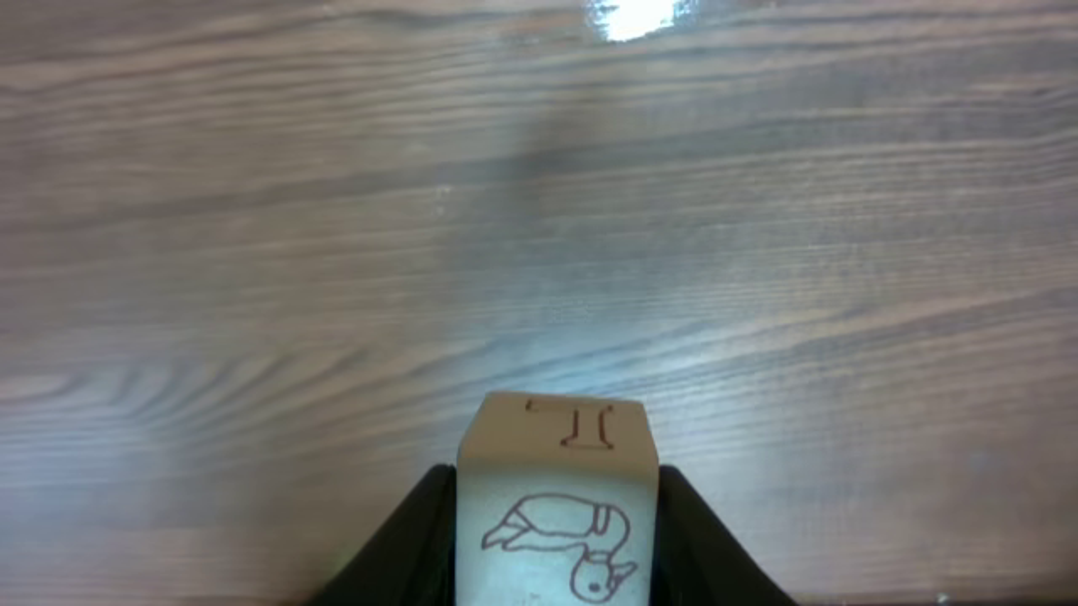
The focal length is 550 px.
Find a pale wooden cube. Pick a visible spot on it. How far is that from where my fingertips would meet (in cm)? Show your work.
Where the fingertips would meet: at (534, 498), depth ≈ 9.5 cm
Pale wooden cube: at (556, 460), depth ≈ 8.1 cm
Forward = object depth − fingertip depth = 8.1 − 9.5 = -1.4 cm
Right of the fingertips ≈ 0.3 cm
Down from the fingertips ≈ -1.1 cm
Distance = √(forward² + right² + down²) = √((-1.4)² + 0.3² + (-1.1)²) = 1.8 cm
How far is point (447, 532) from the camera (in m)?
0.085
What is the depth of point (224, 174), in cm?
26.3
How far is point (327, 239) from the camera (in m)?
0.273
